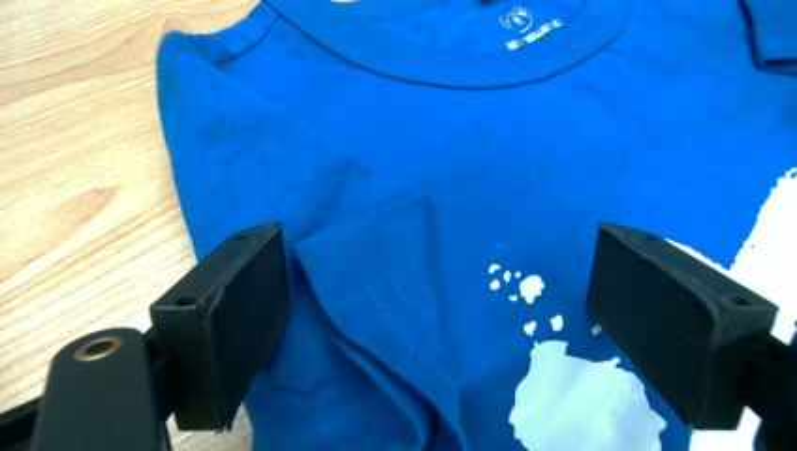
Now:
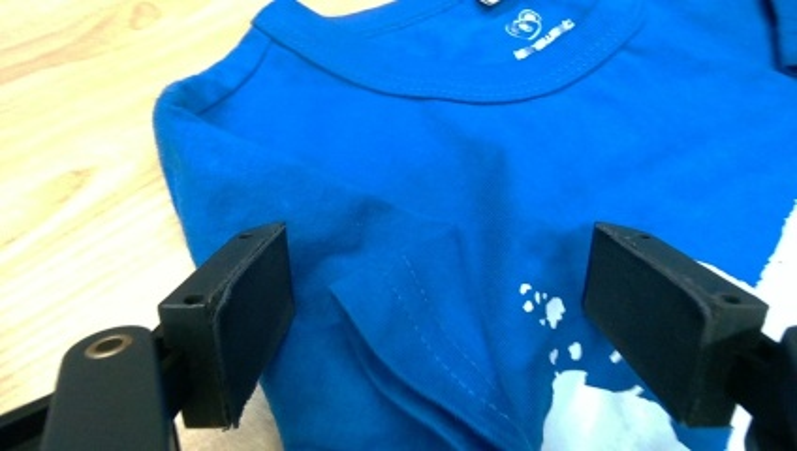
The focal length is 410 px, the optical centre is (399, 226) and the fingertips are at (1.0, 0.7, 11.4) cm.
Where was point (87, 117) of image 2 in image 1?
[112, 134]
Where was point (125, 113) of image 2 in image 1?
[150, 131]
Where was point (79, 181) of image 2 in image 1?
[103, 200]
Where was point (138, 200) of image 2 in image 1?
[160, 224]
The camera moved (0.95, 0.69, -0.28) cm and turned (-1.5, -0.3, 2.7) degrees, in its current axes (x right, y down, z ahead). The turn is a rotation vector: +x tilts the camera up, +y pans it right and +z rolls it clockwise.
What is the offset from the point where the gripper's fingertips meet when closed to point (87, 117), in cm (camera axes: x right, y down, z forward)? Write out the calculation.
Match in image 1: (112, 134)
Lens distortion: small
Corrected for the turn = (112, 134) rotated by (1.5, 0.3, -2.7) degrees = (109, 137)
Parallax in x = 109 - 87 = 22 px
Pixels from centre = 109 - 399 = -290 px
Depth = (focal length * move right - pixels from centre * move ahead) / parallax = (410 * 0.95 - (-290) * (-0.28)) / 22 = (389.5 - 81.2) / 22 = 308.3 / 22 = 14.0 cm
Right of the camera ≈ -10.8 cm
Down from the camera ≈ -3.8 cm
From the fingertips = (right, down, depth) - fingertips = (-10.8, -3.8, 14.0) - (1.0, 0.7, 11.4) = (-11.8, -4.5, 2.6) cm
Between the fingers? no
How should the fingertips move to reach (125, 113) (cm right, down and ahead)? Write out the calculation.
Match in image 1: (150, 131)
Lens distortion: small, but there's too little parallax to triangulate reliably
Estimated depth ≈ 13.2 cm
Right of the camera = (x - centre x) * depth / focal length = (125 - 399) * 13.2 / 410 = -8.8 cm
Down from the camera = (y - centre y) * depth / focal length = (113 - 226) * 13.2 / 410 = -3.6 cm
From the fingertips = (right, down, depth) - fingertips = (-8.8, -3.6, 13.2) - (1.0, 0.7, 11.4) = (-9.8, -4.3, 1.8) cm
Between the fingers? no
